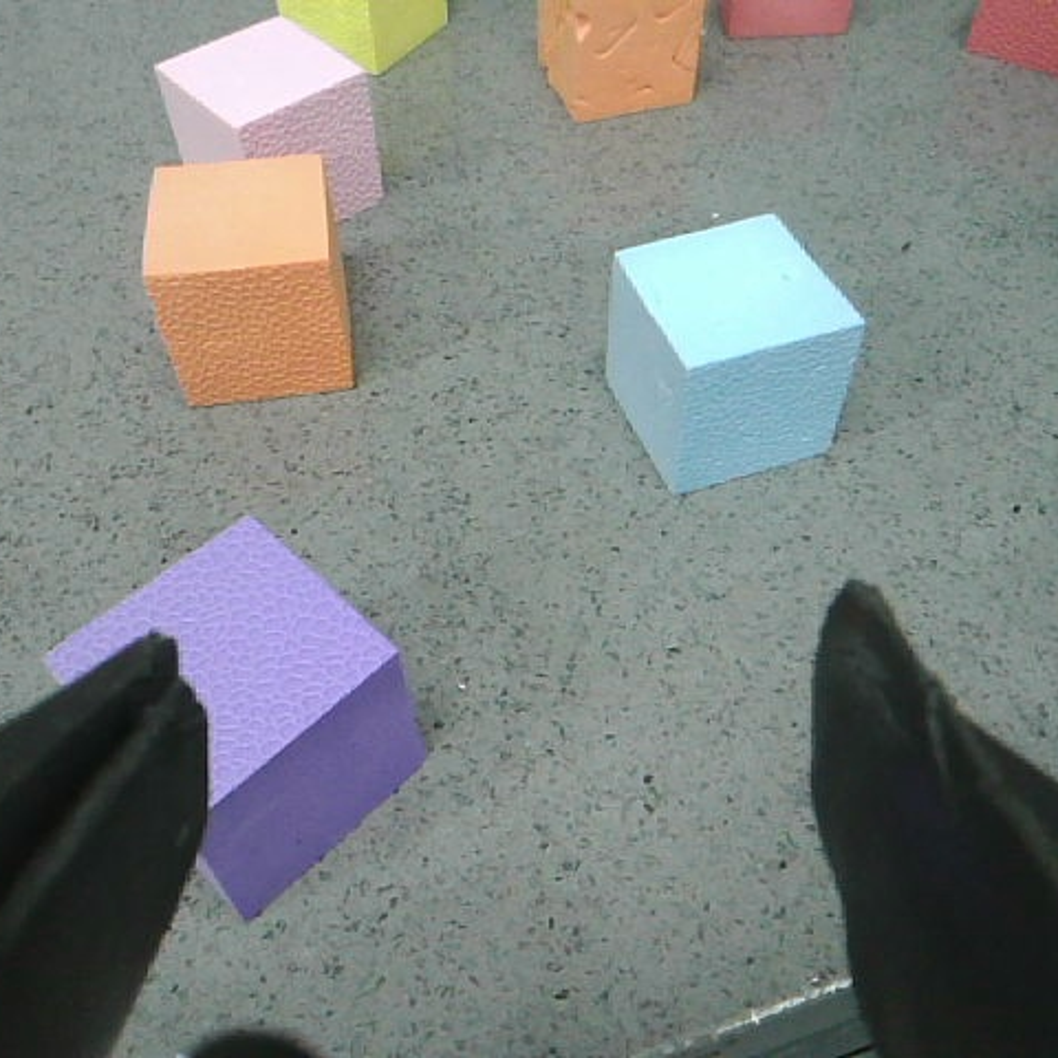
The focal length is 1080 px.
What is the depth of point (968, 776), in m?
0.084
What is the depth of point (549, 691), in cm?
31.2
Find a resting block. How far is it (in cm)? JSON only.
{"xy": [735, 340], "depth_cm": 32.2}
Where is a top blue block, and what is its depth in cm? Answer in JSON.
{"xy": [719, 285], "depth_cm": 33.8}
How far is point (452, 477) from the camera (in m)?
0.366
